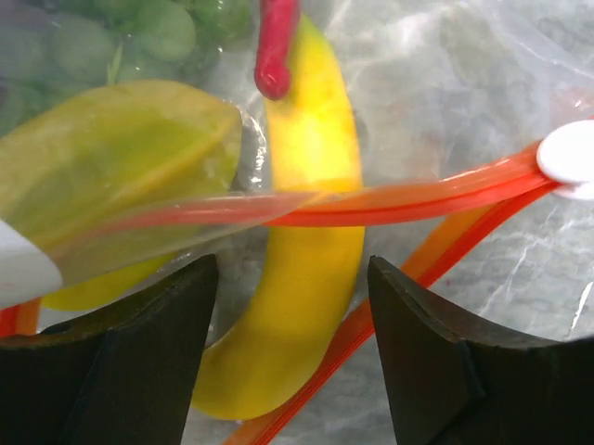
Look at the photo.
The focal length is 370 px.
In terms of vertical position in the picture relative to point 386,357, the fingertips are further up.
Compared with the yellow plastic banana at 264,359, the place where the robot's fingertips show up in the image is higher.
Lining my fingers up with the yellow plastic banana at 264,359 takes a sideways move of 9 mm to the left.
